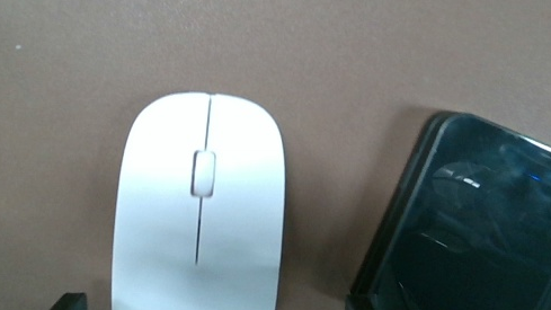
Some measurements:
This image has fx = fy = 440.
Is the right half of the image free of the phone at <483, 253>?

No.

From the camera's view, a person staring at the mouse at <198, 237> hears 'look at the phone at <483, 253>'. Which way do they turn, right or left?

Right.

